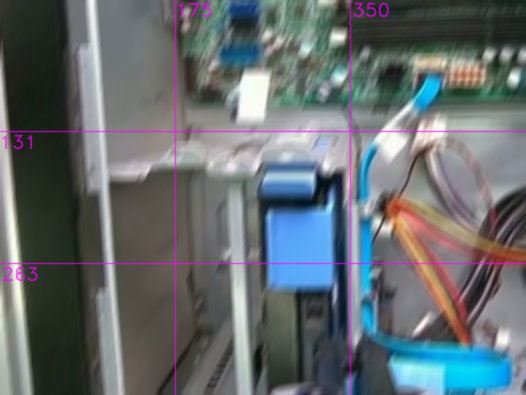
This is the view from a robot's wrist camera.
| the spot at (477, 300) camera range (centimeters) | 25.8 |
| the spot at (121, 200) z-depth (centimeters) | 24.0 |
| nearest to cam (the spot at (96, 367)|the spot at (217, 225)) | spot at (96, 367) |
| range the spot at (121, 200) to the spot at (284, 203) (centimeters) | 9.4 |
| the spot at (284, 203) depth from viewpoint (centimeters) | 17.5 |
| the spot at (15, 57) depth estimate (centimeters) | 16.3 |
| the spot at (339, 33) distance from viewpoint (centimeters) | 27.3 |
